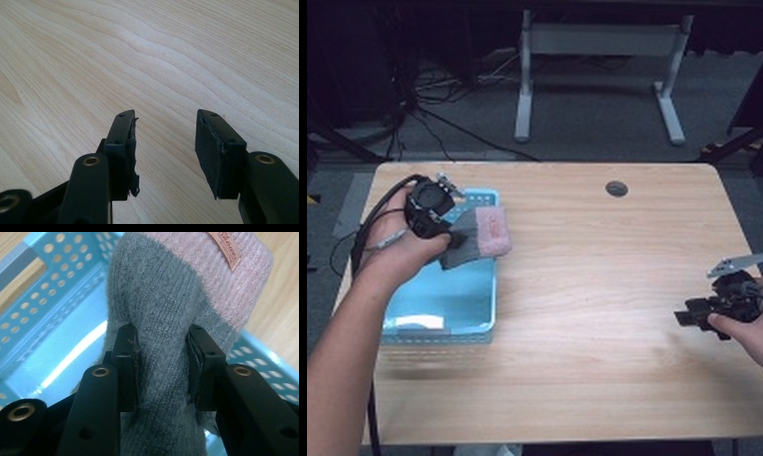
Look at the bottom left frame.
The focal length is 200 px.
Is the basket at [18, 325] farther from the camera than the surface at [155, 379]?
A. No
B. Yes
B
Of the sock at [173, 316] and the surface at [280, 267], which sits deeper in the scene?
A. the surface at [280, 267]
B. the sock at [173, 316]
A
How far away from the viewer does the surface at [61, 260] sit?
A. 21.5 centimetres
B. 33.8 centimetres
A
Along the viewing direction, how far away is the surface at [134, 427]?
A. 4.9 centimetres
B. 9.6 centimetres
B
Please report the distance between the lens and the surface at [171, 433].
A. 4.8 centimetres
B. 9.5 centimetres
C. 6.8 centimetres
B
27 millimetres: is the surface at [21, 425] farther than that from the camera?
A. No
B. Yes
B
